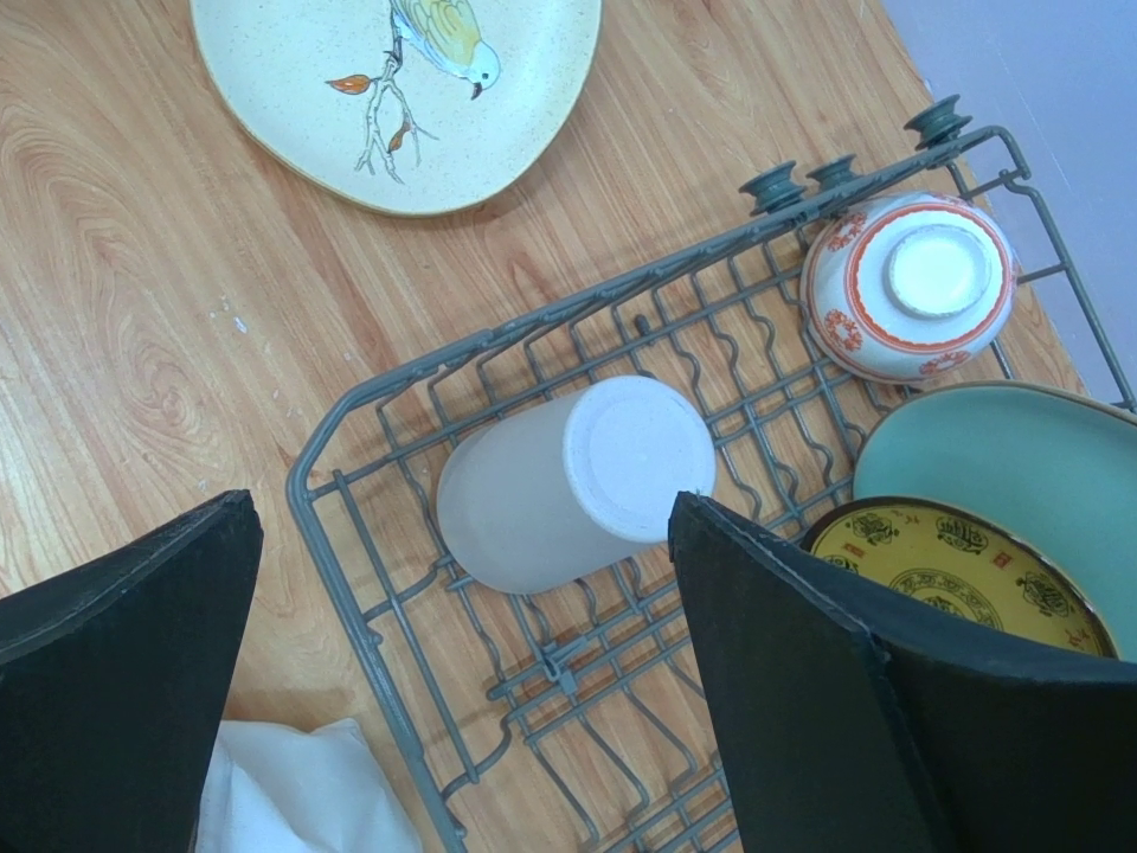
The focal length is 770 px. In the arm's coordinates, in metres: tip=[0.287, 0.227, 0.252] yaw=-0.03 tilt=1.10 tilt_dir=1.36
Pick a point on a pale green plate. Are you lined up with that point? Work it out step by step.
Pale green plate: at (1014, 451)
Spot straight below the gripper: (317, 546)
Error right in the picture ≈ 0.304 m
Error up in the picture ≈ 0.040 m
Picture right, in the arm's axes = (cos(yaw), sin(yaw)) = (cos(-0.03), sin(-0.03)) = (1.000, -0.030)
Picture up, in the arm's axes = (-sin(yaw), cos(yaw)) = (0.030, 1.000)
Move = error right × picture right + error up × picture up = 0.304 × (1.000, -0.030) + 0.040 × (0.030, 1.000) = (0.305, 0.031) m
Target = tip + move = (0.287, 0.227) + (0.305, 0.031) = (0.592, 0.258) m
Distance to move = √(0.305² + 0.031²) = 0.307 m
Lined up (within 0.02 m)? 0.307 ≥ 0.02, so no
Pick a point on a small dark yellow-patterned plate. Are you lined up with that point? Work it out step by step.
Small dark yellow-patterned plate: at (909, 543)
Spot straight below the gripper: (317, 546)
Error right in the picture ≈ 0.281 m
Error up in the picture ≈ -0.001 m
Picture right, in the arm's axes = (cos(yaw), sin(yaw)) = (cos(-0.03), sin(-0.03)) = (1.000, -0.030)
Picture up, in the arm's axes = (-sin(yaw), cos(yaw)) = (0.030, 1.000)
Move = error right × picture right + error up × picture up = 0.281 × (1.000, -0.030) + (-0.001) × (0.030, 1.000) = (0.281, -0.009) m
Target = tip + move = (0.287, 0.227) + (0.281, -0.009) = (0.568, 0.218) m
Distance to move = √(0.281² + (-0.009)²) = 0.281 m
Lined up (within 0.02 m)? 0.281 ≥ 0.02, so no
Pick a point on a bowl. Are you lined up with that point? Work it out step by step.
Bowl: at (909, 274)
Spot straight below the gripper: (317, 546)
Error right in the picture ≈ 0.292 m
Error up in the picture ≈ 0.139 m
Picture right, in the arm's axes = (cos(yaw), sin(yaw)) = (cos(-0.03), sin(-0.03)) = (1.000, -0.030)
Picture up, in the arm's axes = (-sin(yaw), cos(yaw)) = (0.030, 1.000)
Move = error right × picture right + error up × picture up = 0.292 × (1.000, -0.030) + 0.139 × (0.030, 1.000) = (0.296, 0.130) m
Target = tip + move = (0.287, 0.227) + (0.296, 0.130) = (0.583, 0.357) m
Distance to move = √(0.296² + 0.130²) = 0.323 m
Lined up (within 0.02 m)? 0.323 ≥ 0.02, so no
